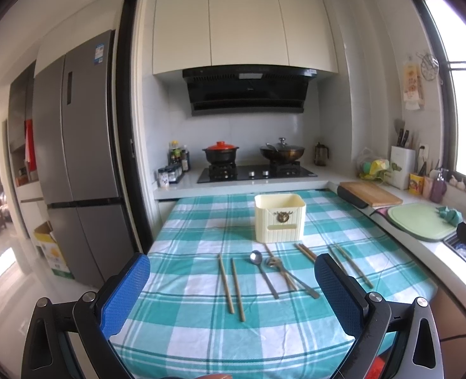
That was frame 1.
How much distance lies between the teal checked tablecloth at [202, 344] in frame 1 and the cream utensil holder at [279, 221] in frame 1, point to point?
about 41.7cm

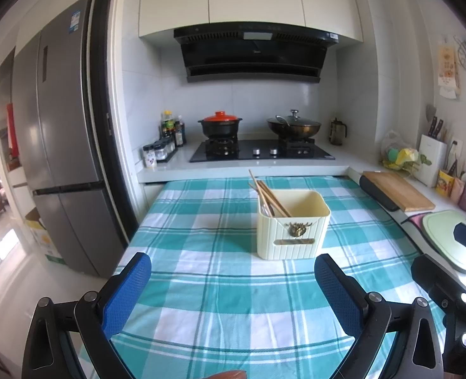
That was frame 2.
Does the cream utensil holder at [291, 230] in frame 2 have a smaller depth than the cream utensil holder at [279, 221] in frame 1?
yes

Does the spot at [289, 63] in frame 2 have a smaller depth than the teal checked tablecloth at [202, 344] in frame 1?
no

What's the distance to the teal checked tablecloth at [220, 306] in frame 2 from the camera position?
about 33.3cm

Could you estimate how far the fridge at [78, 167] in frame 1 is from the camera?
about 92.4cm

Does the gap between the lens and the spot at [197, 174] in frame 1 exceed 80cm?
yes

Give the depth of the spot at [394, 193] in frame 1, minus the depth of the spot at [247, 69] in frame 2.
-27.5cm

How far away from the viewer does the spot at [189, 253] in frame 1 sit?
about 58.5cm

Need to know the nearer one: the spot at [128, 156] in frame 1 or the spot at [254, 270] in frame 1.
the spot at [254, 270] in frame 1

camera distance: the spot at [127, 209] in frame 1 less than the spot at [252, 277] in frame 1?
no

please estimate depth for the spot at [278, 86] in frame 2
about 119.7cm

